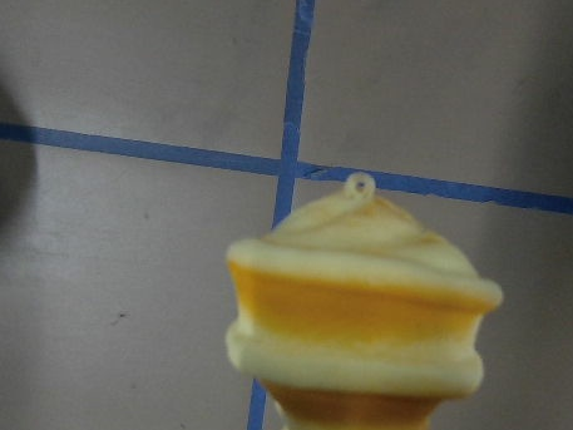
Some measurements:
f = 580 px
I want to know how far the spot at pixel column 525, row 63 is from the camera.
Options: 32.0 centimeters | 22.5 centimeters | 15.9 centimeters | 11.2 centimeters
32.0 centimeters
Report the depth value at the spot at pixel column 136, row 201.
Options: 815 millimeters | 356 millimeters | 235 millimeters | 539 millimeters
356 millimeters
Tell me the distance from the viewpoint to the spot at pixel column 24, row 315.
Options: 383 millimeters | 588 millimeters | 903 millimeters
383 millimeters
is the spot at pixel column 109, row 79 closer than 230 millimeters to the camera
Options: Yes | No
No
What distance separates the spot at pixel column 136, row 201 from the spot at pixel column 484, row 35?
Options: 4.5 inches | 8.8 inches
8.8 inches
